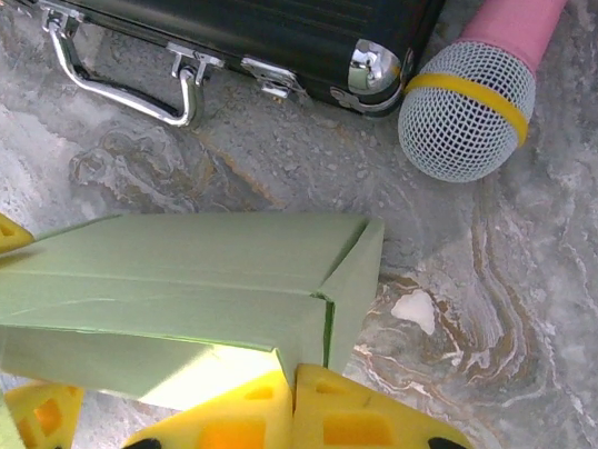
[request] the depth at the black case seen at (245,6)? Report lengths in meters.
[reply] 0.173 m
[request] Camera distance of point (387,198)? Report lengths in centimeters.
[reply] 21.7 cm
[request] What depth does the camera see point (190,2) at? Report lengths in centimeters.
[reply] 18.2 cm
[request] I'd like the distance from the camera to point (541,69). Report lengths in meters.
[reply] 0.201 m
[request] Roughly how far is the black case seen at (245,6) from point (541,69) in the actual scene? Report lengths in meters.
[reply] 0.137 m
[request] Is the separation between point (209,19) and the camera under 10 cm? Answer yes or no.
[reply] No
